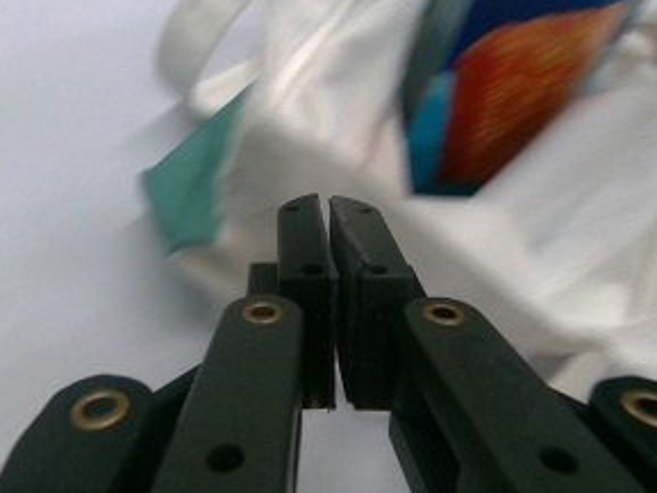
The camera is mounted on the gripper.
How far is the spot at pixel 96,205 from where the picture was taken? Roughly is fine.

21 cm from the camera.

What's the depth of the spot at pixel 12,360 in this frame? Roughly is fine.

I'd estimate 17 cm.

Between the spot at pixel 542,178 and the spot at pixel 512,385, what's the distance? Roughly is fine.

13 cm or so.

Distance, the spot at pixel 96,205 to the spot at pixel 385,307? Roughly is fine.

That's roughly 17 cm.

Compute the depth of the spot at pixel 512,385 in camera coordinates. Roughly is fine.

It's roughly 6 cm from the lens.

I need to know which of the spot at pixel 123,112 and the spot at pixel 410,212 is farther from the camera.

The spot at pixel 123,112, it's more distant.

